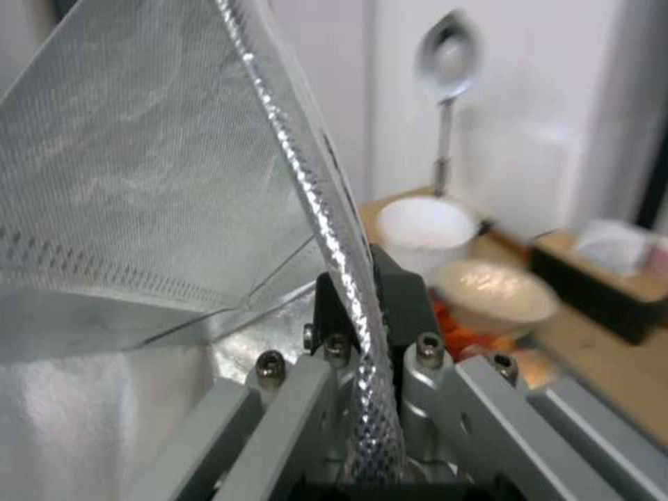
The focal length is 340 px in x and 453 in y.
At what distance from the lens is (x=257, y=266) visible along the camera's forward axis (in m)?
0.232

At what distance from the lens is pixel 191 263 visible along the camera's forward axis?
0.210 meters

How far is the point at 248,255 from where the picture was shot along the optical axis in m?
0.226

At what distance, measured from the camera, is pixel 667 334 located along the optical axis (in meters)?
0.497

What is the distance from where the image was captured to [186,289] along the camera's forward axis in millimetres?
218
